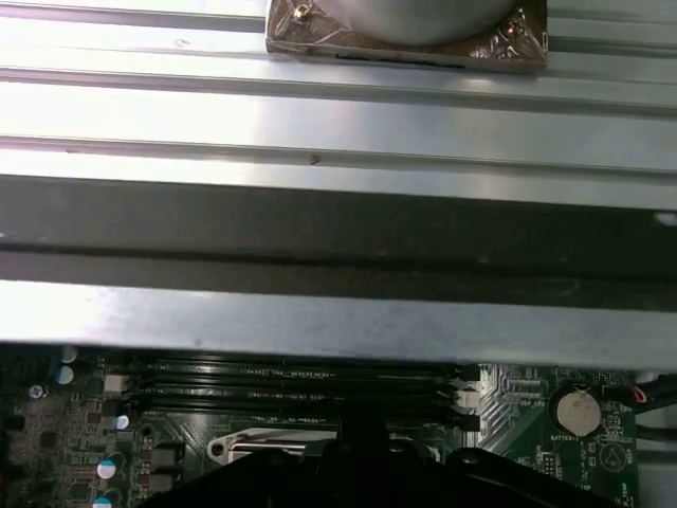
What's the camera depth reading for the spot at x=507, y=370?
7.6 inches.
What's the camera depth reading for the spot at x=101, y=489?
7.1 inches.
What's the camera depth reading for the spot at x=199, y=402?
7.3 inches.
What's the camera depth reading for the spot at x=404, y=49?
9.1 inches.
